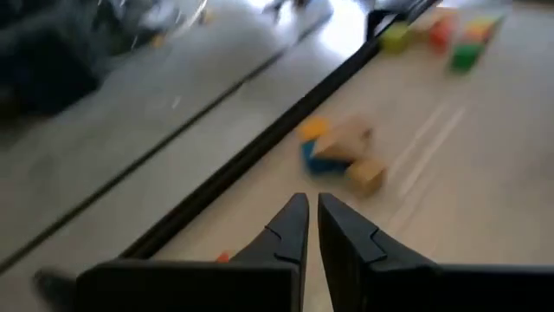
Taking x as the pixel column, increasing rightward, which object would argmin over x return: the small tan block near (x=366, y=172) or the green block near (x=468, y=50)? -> The small tan block
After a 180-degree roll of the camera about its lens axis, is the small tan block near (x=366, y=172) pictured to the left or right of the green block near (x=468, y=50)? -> Right
